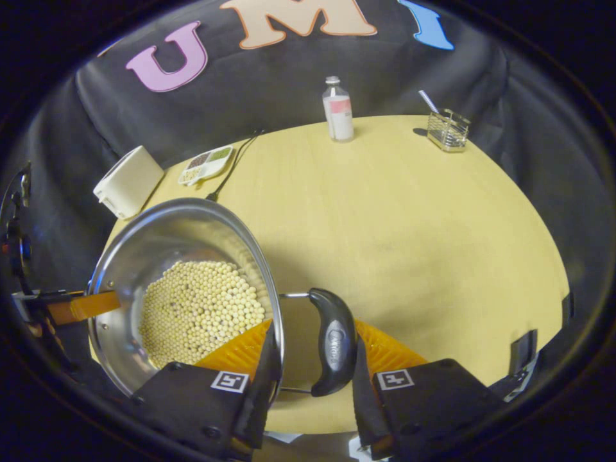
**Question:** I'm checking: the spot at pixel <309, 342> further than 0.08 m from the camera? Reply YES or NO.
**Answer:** YES

